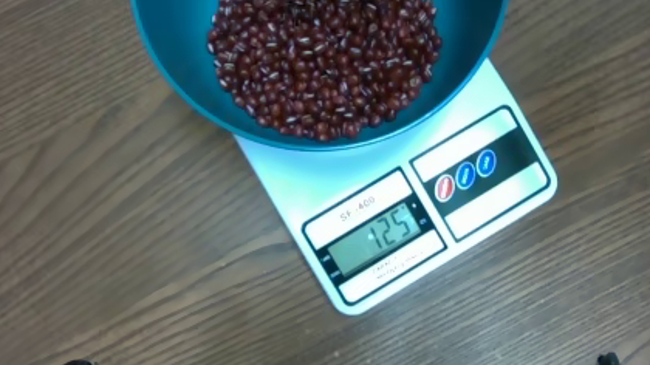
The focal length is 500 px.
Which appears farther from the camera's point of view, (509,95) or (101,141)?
(101,141)

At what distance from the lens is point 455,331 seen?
0.296 metres

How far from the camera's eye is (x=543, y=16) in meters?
0.323

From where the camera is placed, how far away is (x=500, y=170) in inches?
11.48

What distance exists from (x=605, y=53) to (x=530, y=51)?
4.9cm

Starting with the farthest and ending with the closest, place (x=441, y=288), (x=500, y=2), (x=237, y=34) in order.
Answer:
(x=441, y=288)
(x=237, y=34)
(x=500, y=2)

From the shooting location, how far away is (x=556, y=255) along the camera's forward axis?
0.300 m

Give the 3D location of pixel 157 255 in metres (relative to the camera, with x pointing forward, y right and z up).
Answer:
(0.313, -0.103, -0.046)

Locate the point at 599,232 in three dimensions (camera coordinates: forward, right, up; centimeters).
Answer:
(30.0, 17.0, -3.1)

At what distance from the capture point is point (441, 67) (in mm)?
266

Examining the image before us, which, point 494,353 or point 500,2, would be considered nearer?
point 500,2

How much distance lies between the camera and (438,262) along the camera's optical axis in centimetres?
28.9

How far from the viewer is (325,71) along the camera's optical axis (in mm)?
264

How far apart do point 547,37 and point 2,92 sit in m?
0.352

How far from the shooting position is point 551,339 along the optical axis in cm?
29.2

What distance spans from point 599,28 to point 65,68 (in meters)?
0.345

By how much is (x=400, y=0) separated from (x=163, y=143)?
0.548 ft

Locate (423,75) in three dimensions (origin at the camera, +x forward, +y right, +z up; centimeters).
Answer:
(27.1, 5.3, 5.7)

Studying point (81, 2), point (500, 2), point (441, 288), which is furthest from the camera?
point (81, 2)

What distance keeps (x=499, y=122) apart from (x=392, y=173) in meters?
0.070

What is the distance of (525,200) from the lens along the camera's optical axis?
291 mm

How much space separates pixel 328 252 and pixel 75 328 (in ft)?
0.538

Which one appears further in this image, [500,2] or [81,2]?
[81,2]
